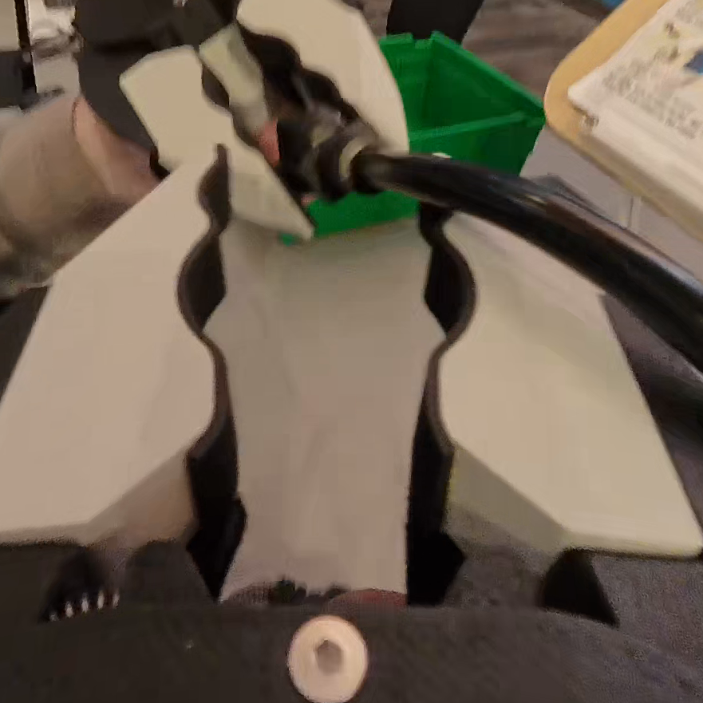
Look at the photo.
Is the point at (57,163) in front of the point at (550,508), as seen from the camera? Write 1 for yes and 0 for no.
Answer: 0
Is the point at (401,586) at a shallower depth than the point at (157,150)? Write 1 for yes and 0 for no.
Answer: 0
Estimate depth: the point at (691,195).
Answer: 36.6 cm
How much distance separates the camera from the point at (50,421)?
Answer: 7.5 cm
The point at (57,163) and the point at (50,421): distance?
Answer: 31.7 cm
